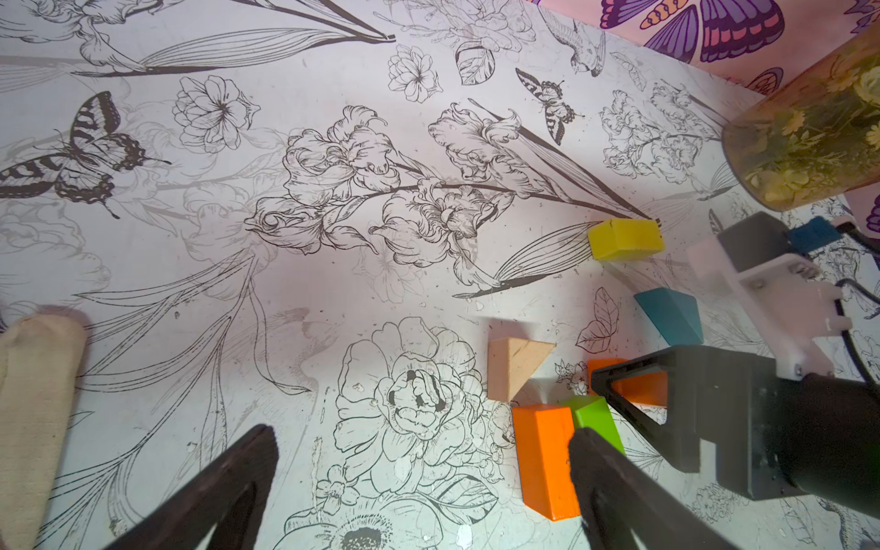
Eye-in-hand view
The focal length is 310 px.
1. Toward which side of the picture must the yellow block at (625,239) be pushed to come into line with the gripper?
left
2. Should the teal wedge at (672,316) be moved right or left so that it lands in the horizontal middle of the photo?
left
